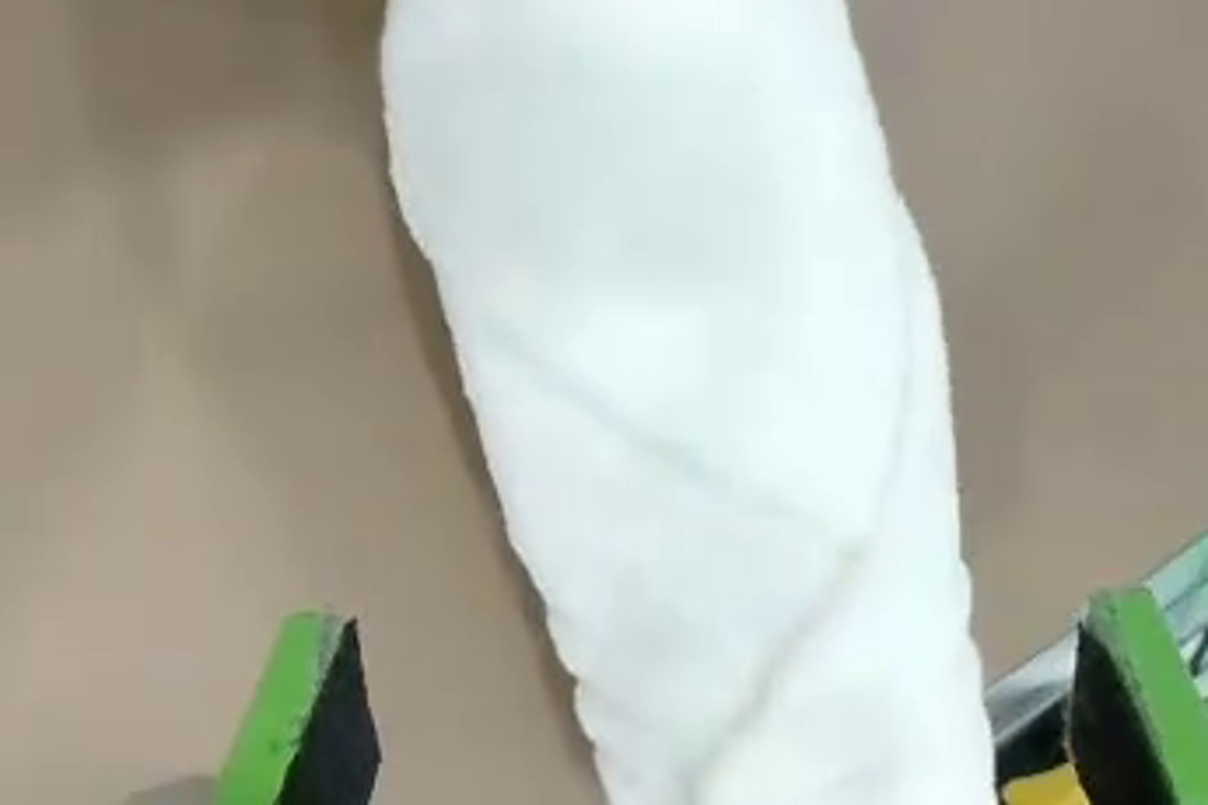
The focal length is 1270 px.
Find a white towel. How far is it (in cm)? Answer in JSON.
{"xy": [688, 404], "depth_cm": 20.3}
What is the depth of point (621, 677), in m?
0.23
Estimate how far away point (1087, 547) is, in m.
0.36
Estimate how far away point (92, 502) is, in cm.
22.3
